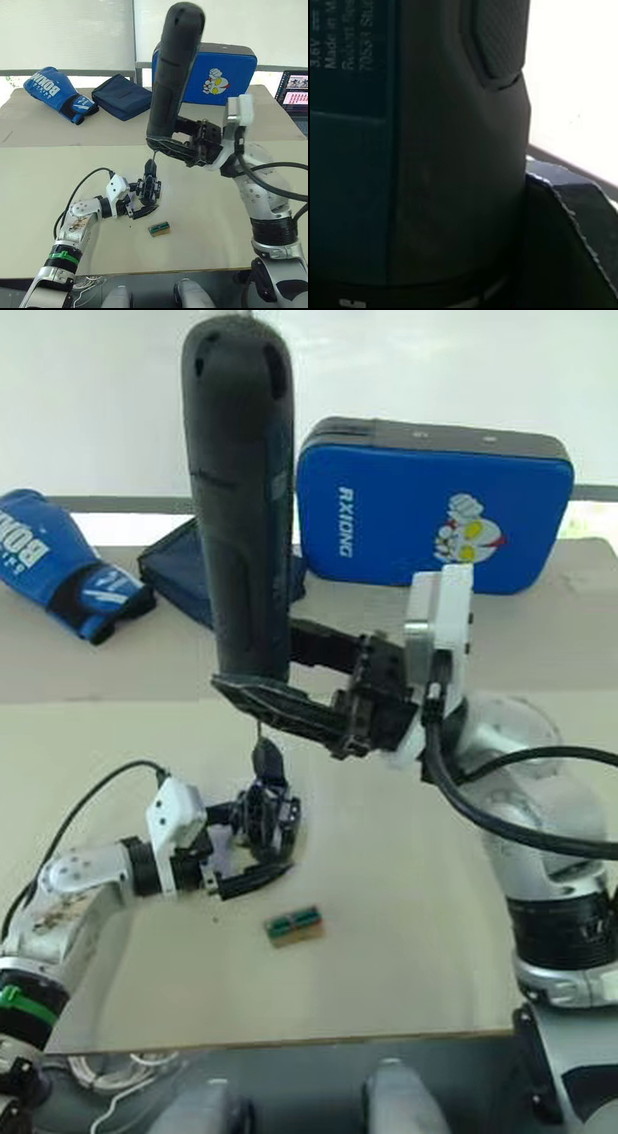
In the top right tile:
Q: what is distance of pixel (453, 251) to the camera
A: About 73 millimetres.
Q: Which of these two is further from the camera: pixel (379, 35), pixel (504, 283)?
A: Pixel (504, 283).
Q: How far does the camera sit from the screwdriver at (384, 47)?
A: About 61 millimetres.
Q: depth of pixel (462, 249)
A: About 74 millimetres.
